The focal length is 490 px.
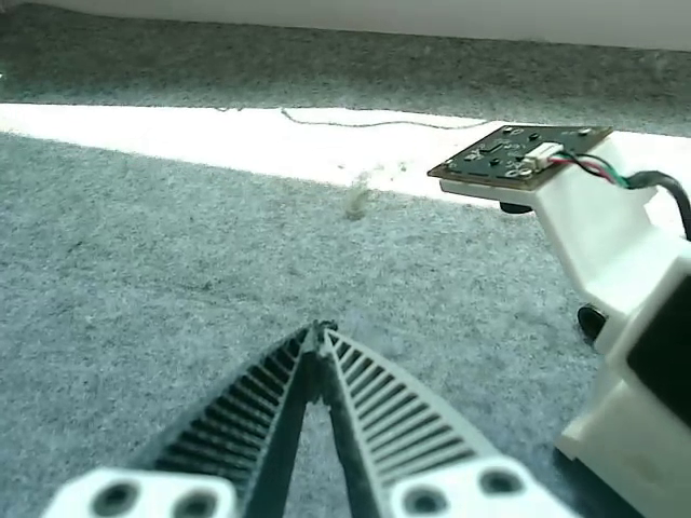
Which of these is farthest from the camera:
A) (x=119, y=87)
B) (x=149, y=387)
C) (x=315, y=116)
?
(x=119, y=87)

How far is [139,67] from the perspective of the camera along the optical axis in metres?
0.413

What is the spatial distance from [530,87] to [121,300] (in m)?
0.315

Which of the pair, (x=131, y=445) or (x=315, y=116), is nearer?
(x=131, y=445)

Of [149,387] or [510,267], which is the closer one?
[149,387]

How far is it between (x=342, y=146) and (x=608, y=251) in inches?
8.69

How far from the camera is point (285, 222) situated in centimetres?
28.8

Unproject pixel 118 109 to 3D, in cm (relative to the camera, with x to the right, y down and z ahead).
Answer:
(-17.4, -11.4, 37.5)

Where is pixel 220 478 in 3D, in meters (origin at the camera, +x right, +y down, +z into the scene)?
(-0.019, 0.035, 0.076)

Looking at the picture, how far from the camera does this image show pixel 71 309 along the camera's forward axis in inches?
10.09

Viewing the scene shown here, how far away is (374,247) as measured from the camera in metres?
0.271

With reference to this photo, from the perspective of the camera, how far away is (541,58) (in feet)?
1.280

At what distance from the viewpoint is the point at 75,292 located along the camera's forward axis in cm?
26.3

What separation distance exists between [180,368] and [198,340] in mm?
16

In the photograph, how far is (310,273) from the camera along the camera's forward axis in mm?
262

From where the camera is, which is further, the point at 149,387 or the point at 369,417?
the point at 149,387

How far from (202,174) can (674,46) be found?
15.06 inches

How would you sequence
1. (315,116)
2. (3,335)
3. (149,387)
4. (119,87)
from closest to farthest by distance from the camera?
(149,387) < (3,335) < (315,116) < (119,87)

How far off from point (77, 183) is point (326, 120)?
0.173 metres

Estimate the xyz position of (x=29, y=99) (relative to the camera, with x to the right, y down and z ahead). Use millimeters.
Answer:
(-253, -126, 390)

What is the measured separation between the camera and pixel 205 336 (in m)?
0.241

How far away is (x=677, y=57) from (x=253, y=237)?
36.2 centimetres

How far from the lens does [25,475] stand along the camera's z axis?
202 mm
